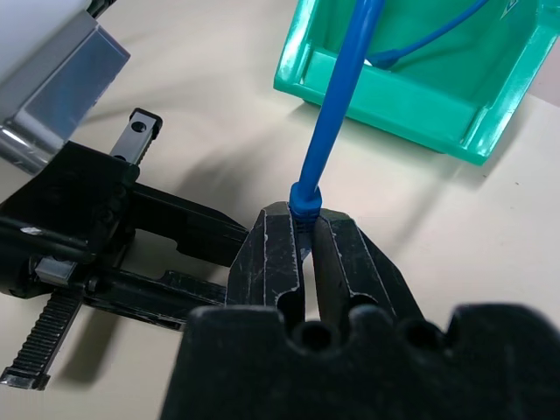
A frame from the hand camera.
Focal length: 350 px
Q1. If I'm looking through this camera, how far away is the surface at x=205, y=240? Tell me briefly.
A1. About 145 millimetres.

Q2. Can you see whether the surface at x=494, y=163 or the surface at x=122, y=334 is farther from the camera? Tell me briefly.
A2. I think the surface at x=494, y=163.

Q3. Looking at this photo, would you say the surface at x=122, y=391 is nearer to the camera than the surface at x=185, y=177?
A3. Yes

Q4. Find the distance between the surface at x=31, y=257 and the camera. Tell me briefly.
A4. The depth is 107 millimetres.

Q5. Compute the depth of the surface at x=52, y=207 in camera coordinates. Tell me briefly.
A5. 106 millimetres, roughly.

